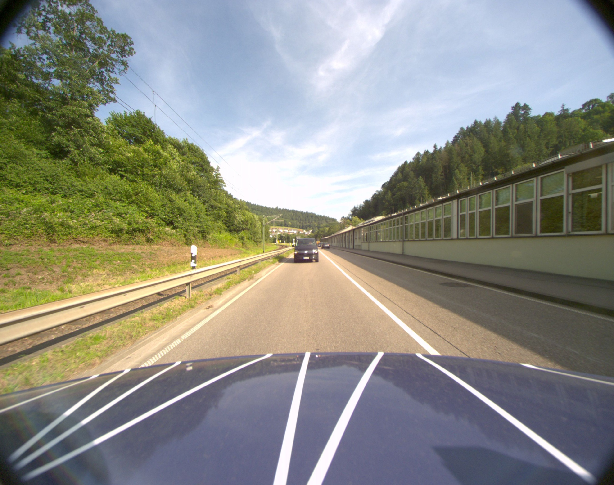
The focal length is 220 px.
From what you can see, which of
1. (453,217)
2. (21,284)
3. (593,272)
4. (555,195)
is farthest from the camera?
(453,217)

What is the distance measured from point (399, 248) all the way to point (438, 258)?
21.5ft

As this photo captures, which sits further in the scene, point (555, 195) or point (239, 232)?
point (239, 232)

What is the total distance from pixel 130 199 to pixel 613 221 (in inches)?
1127

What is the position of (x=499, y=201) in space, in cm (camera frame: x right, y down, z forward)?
(917, -209, 1033)

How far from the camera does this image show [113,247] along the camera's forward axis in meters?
15.5

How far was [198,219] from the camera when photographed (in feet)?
94.2

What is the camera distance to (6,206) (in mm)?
11500

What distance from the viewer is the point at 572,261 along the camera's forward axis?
7350mm

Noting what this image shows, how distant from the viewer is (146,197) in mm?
20756

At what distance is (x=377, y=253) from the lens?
2579 cm

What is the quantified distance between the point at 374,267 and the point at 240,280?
27.2ft

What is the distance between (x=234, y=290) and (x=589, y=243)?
11.7 meters

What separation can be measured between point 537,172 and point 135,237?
25348 millimetres

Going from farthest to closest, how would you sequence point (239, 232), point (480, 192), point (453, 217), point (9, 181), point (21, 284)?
1. point (239, 232)
2. point (9, 181)
3. point (453, 217)
4. point (480, 192)
5. point (21, 284)

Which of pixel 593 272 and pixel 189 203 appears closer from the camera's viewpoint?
pixel 593 272

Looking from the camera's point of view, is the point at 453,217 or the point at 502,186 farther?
the point at 453,217

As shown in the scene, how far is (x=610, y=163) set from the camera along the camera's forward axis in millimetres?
6298

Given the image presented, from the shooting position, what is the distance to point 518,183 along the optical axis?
9.27 m

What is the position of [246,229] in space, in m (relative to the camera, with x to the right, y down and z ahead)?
(-17.46, -4.51, 61.43)

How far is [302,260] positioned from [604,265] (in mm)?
13582

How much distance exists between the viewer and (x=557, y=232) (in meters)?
8.88

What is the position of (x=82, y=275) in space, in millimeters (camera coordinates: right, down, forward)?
(-11162, 1514, 10651)
